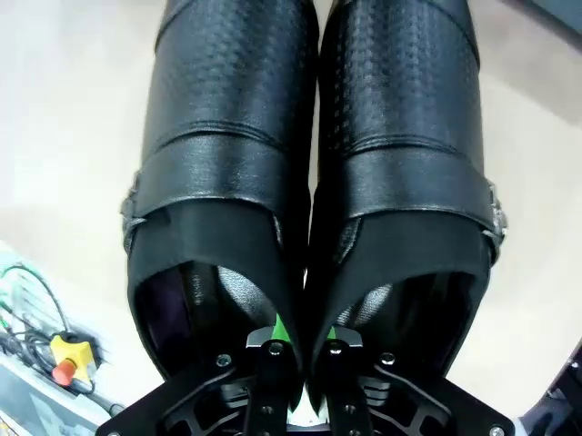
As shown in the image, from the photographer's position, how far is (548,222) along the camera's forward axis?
24.5cm

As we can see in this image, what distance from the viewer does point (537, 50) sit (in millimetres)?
206

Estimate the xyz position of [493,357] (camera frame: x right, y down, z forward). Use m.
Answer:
(0.216, 0.143, 0.287)

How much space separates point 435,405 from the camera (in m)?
0.080

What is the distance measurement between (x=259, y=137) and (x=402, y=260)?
0.209 feet

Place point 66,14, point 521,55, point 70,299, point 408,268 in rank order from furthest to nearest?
point 70,299 → point 66,14 → point 521,55 → point 408,268

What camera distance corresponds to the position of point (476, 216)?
0.320 feet

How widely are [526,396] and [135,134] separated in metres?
0.530

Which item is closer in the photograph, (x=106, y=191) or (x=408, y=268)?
(x=408, y=268)

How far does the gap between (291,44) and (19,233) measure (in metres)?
0.418

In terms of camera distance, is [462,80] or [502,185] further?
[502,185]

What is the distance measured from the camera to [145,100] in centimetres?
26.4

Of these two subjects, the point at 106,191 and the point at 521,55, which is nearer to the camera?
the point at 521,55

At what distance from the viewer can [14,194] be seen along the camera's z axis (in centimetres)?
31.2

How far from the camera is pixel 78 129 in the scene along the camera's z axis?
0.917 ft

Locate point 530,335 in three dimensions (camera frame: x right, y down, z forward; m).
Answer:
(0.258, 0.120, 0.276)

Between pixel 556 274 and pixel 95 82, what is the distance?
1.656ft

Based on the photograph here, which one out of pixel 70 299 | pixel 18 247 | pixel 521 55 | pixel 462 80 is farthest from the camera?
pixel 70 299

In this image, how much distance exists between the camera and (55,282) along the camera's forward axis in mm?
510

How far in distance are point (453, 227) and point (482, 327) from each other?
253 mm

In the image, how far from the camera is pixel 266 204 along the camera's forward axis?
108 mm

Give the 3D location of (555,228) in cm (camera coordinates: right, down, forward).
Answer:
(25.4, 0.4, 24.5)

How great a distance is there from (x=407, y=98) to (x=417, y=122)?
0.010 m
